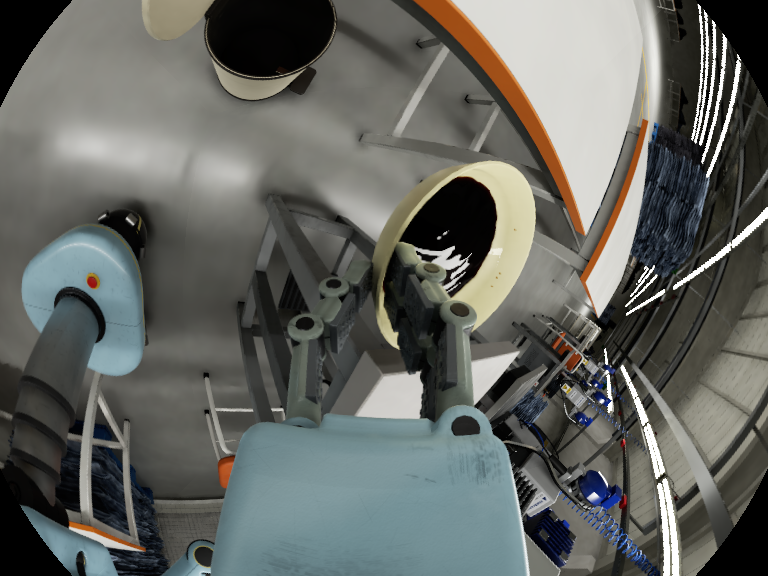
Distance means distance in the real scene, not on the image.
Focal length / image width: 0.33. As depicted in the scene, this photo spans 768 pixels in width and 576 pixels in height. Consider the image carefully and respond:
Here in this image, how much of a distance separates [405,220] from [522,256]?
5.52 inches

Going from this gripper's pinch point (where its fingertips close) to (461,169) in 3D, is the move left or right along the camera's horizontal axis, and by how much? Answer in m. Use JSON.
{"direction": "right", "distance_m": 0.041}

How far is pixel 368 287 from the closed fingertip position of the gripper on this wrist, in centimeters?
0.7

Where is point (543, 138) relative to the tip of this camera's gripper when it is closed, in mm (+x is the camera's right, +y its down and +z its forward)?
(129, -115, 5)

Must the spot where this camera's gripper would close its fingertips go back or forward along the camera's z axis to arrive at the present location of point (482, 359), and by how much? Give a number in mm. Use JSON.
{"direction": "forward", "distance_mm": 168}

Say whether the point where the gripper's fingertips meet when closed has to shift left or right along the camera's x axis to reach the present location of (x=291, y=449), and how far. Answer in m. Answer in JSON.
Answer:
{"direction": "left", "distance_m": 0.017}

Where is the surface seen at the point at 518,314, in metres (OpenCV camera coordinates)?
(1.496, 0.295, 2.566)

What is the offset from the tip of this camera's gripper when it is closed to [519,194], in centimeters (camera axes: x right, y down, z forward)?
(10.3, -6.6, 1.6)

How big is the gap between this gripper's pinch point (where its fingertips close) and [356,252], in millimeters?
928

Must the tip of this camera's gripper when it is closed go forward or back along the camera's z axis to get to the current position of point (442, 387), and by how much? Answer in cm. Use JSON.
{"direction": "back", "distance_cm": 7.4}

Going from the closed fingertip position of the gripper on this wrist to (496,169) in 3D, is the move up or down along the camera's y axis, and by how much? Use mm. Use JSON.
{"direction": "up", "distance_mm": 70}

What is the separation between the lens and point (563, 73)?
0.374ft

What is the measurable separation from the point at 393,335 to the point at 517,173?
0.446 ft

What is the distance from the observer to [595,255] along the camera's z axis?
47.6 cm

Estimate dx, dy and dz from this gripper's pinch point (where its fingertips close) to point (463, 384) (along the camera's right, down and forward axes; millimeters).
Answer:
(26, 32, -77)

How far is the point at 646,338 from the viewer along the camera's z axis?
13382 millimetres

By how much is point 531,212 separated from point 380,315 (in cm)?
14.1

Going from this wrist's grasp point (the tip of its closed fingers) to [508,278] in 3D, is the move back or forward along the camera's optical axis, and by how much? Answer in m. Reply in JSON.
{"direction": "forward", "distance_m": 0.069}

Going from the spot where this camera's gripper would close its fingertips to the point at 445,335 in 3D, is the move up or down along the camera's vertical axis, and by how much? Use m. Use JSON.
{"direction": "down", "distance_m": 0.020}

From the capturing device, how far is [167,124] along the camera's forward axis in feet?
1.431
